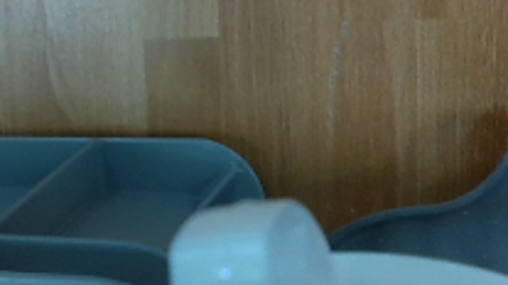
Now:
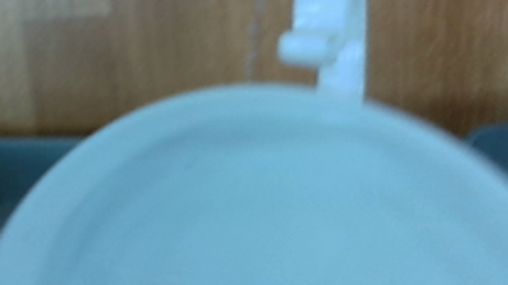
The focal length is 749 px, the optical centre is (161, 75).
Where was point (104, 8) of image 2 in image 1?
[214, 31]
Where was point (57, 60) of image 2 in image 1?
[172, 73]
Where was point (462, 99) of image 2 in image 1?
out of view
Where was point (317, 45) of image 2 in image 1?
moved
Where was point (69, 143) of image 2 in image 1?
[183, 140]
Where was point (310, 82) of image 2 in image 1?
[385, 96]
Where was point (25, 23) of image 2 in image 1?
[148, 42]
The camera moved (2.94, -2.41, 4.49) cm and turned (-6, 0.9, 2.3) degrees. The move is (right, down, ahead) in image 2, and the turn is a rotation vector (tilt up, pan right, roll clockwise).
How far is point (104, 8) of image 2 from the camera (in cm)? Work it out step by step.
Same point in image 1: (214, 31)
Lens distortion: small
With the camera's turn undone = (214, 31) rotated by (6, -0.9, -2.3) degrees = (199, -50)
Parallax in x = 199 − 104 = 95 px
Pixels from centre = 199 − 161 = 38 px
Depth = (focal length × move right − pixels from centre × move ahead) / parallax = (749 × 2.94 − 38 × 4.49) / 95 = (2202.06 − 170.62) / 95 = 2031.44 / 95 = 21.4 cm
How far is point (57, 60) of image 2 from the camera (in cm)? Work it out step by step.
Same point in image 1: (172, 73)
Lens distortion: small
With the camera's turn undone = (172, 73) rotated by (6, -0.9, -2.3) degrees = (159, -6)
Parallax in x = 159 − 57 = 102 px
Pixels from centre = 159 − 161 = -2 px
Depth = (focal length × move right − pixels from centre × move ahead) / parallax = (749 × 2.94 − (-2) × 4.49) / 102 = (2202.06 − (-8.98)) / 102 = 2211.04 / 102 = 21.7 cm
